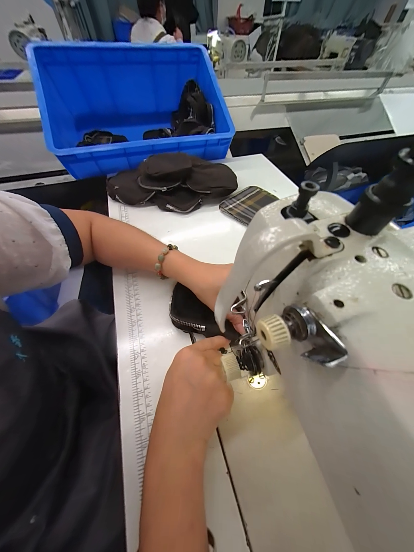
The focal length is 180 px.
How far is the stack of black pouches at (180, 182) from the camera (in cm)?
48.6
